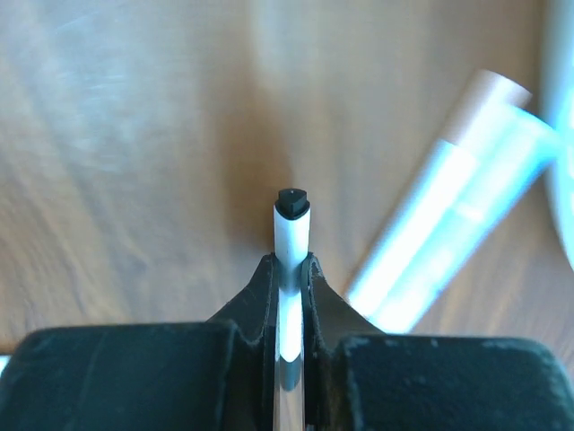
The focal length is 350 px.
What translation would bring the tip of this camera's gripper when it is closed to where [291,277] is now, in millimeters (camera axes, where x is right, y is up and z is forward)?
(1, -4, -14)

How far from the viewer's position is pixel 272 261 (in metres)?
0.13

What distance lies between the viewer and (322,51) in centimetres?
12.3

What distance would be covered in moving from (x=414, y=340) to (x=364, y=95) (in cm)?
11.7

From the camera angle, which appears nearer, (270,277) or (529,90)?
(270,277)

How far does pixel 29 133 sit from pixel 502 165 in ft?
0.57

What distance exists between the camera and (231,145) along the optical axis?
132 mm

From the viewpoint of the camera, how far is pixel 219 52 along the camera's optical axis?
0.382ft

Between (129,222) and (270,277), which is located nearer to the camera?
(270,277)

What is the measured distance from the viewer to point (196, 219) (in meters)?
0.14

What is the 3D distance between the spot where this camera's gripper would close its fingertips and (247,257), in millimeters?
21

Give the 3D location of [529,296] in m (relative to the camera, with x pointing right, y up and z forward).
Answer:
(0.144, -0.046, 0.214)

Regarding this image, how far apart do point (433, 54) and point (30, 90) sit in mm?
139

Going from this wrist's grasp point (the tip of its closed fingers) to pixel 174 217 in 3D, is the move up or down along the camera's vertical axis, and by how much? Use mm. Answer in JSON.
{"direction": "up", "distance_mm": 19}

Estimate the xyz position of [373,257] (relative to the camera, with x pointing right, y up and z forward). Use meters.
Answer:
(0.038, -0.017, 0.169)

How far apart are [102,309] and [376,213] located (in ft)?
0.42

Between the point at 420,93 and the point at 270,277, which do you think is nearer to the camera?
the point at 270,277

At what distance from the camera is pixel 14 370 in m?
0.03

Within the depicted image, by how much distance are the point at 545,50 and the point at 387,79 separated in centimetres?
6.7

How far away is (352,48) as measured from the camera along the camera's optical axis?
0.12 meters

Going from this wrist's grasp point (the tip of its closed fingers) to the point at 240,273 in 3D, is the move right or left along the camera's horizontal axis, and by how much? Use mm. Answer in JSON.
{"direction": "left", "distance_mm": 23}

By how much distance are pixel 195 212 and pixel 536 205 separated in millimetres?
168

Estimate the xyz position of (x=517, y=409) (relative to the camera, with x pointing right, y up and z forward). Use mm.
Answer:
(19, -16, 30)

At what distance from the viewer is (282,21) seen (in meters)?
0.12

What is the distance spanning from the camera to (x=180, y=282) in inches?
6.16
